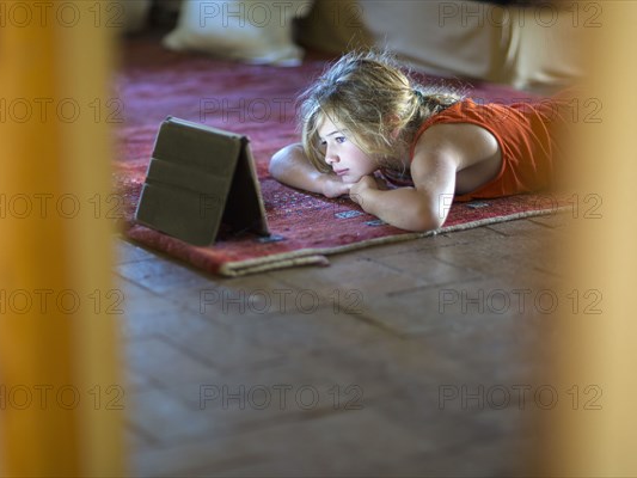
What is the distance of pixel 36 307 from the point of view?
877 millimetres

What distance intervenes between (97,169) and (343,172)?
1.61m

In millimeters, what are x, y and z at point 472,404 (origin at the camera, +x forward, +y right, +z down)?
(1586, 208, 223)

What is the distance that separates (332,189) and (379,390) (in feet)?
3.12

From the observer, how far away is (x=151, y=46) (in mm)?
4780

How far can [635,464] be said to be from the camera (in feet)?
3.26

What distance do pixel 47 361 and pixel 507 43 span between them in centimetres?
321

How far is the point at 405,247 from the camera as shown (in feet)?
7.34

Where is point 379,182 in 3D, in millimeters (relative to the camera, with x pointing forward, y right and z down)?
(2487, 129, -120)

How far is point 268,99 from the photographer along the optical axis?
3.77 meters

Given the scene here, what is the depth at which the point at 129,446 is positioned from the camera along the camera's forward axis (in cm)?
141

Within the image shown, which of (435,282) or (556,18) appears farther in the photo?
(556,18)

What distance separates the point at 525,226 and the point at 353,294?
56 cm

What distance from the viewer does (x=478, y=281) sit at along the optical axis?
208 cm

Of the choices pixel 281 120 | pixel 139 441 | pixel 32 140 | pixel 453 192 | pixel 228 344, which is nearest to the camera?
pixel 32 140

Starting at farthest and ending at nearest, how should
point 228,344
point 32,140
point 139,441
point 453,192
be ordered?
point 453,192 → point 228,344 → point 139,441 → point 32,140

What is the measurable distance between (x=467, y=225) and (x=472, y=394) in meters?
0.80

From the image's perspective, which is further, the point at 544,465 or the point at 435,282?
the point at 435,282

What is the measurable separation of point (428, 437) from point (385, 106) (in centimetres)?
109

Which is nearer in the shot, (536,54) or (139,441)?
(139,441)

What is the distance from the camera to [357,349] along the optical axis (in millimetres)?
1777

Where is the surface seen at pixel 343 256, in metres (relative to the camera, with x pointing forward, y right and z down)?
(2.19, 0.05, 0.03)

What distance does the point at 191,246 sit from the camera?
7.13 ft
